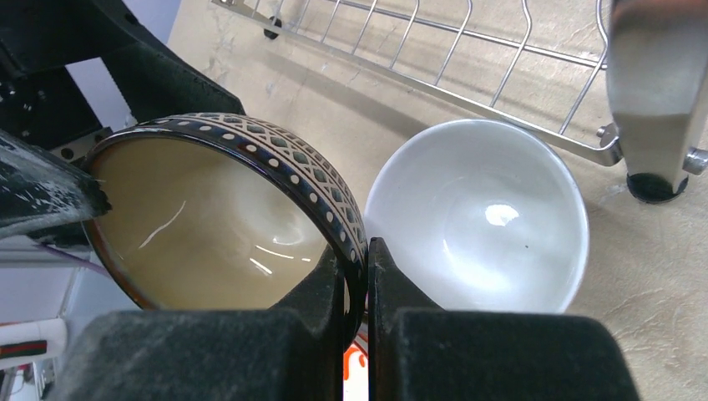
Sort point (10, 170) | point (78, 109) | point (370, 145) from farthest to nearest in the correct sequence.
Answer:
1. point (370, 145)
2. point (78, 109)
3. point (10, 170)

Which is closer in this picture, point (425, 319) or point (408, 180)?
point (425, 319)

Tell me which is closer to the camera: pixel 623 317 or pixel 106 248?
pixel 106 248

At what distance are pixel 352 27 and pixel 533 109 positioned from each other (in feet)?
0.609

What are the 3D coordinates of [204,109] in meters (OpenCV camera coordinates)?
(-0.087, -0.054, 0.201)

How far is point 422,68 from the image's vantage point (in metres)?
0.273

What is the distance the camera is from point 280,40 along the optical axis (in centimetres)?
39.4

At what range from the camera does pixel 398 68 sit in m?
0.288

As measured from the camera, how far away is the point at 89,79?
603 millimetres

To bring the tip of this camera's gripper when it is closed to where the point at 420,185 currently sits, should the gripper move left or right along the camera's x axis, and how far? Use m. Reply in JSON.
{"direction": "right", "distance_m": 0.037}

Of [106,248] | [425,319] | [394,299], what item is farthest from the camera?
[106,248]

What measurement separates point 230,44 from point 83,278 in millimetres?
614

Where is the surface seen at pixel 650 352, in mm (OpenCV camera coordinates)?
(139, 70, 172)

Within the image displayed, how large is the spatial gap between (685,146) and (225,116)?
138 millimetres

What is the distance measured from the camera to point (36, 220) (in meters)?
0.122

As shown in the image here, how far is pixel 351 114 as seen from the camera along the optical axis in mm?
315

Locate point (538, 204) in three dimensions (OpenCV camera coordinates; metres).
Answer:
(0.099, -0.001, 0.202)

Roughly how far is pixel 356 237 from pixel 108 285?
719mm

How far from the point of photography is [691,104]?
78 mm

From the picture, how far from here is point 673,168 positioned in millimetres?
126

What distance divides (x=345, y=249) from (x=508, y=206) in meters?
0.144

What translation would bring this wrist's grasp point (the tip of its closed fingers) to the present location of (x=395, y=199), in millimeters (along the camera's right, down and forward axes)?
(22, -19, 64)

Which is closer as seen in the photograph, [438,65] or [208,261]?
[208,261]

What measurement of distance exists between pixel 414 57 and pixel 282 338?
0.920 feet

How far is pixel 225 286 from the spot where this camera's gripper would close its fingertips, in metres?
0.061

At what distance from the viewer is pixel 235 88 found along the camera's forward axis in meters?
0.445

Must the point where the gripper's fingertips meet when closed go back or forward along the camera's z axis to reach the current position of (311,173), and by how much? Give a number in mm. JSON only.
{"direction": "back", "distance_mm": 41}
